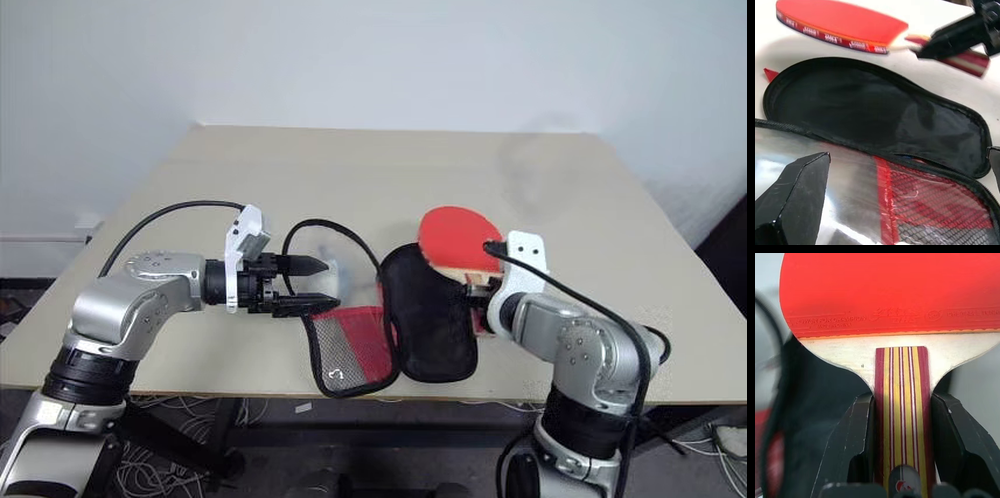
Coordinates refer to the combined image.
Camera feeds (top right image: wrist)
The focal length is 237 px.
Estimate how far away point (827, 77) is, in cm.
30.4
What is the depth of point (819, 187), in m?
0.09
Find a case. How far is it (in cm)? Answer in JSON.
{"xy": [874, 114], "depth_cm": 27.6}
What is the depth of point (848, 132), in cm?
24.9
